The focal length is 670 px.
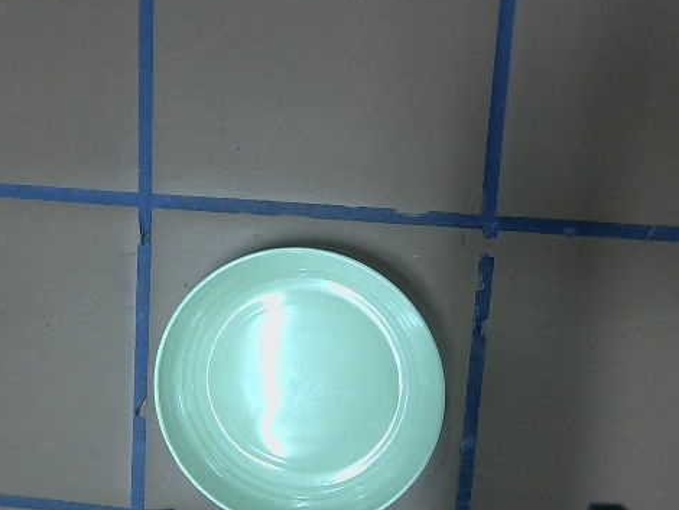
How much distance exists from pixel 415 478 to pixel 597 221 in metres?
0.21

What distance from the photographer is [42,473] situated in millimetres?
504

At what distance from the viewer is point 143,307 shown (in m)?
0.48

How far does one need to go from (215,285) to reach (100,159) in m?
0.12

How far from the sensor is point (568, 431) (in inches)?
18.48

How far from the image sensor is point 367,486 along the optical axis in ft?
1.55

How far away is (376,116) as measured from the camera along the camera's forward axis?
455 millimetres

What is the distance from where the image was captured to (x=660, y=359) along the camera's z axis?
45.9 cm

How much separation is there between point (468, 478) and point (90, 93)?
1.260ft

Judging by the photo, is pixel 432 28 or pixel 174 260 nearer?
pixel 432 28

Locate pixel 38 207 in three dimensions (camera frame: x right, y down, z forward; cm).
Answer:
(-21.8, -3.4, 48.1)

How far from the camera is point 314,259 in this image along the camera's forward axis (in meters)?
0.46

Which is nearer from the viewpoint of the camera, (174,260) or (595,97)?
(595,97)

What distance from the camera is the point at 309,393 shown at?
47.6cm

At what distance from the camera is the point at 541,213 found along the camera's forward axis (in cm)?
45.4

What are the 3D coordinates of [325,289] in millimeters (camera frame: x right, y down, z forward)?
(-10, 24, 466)

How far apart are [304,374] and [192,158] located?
0.564 feet

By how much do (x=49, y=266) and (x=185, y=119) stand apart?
0.486 feet

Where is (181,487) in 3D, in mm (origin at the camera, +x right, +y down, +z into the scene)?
(-119, 176, 497)

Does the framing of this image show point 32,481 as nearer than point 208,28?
No

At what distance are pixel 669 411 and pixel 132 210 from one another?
40.2 centimetres
